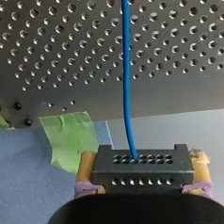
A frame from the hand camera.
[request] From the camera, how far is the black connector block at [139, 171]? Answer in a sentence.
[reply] From where the picture was taken, the black connector block at [139, 171] is about 10.8 centimeters away.
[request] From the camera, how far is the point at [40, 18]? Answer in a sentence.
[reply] From where the picture was taken, the point at [40, 18] is about 30.2 centimeters away.
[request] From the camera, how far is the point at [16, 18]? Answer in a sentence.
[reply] From where the picture was taken, the point at [16, 18] is about 30.6 centimeters away.
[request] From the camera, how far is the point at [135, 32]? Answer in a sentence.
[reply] From where the picture was taken, the point at [135, 32] is about 30.3 centimeters away.
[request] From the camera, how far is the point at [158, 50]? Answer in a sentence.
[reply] From where the picture was taken, the point at [158, 50] is about 32.0 centimeters away.
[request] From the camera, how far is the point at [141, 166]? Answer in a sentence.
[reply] From where the picture was taken, the point at [141, 166] is about 11.0 centimeters away.
